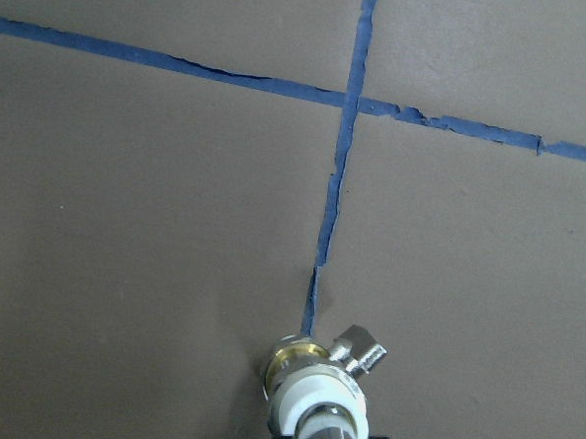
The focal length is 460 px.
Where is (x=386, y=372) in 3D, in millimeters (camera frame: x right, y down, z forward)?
(56, 92, 275)

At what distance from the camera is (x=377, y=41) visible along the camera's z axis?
0.294 m

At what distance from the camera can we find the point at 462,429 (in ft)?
0.903

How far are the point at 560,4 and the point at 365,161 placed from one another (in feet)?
0.579

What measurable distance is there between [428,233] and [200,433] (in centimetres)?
18.0

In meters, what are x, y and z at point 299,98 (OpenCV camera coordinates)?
(0.004, -0.076, 0.287)

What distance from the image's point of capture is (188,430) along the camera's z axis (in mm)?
262

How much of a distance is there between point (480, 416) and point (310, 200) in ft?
0.547

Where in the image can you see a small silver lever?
[360, 353]

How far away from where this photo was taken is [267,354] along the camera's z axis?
10.60 inches

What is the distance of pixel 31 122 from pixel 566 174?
336 millimetres

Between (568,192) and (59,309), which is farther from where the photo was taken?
(568,192)

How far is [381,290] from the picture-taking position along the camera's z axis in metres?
0.279

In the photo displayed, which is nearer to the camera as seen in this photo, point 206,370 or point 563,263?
point 206,370

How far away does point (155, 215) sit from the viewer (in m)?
0.272

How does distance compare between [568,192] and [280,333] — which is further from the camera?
[568,192]

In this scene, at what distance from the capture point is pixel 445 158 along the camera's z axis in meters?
0.290

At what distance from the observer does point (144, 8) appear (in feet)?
0.933
